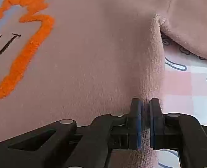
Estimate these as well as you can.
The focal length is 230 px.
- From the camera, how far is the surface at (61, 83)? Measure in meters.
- 0.193 meters
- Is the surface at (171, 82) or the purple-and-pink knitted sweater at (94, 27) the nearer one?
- The surface at (171, 82)
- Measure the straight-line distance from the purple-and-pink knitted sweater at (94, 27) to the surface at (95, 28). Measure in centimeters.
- 0.2 centimeters
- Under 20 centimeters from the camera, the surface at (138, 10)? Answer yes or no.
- No
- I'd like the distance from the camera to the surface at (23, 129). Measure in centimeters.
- 16.6 centimeters
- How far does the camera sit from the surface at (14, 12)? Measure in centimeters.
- 27.8 centimeters
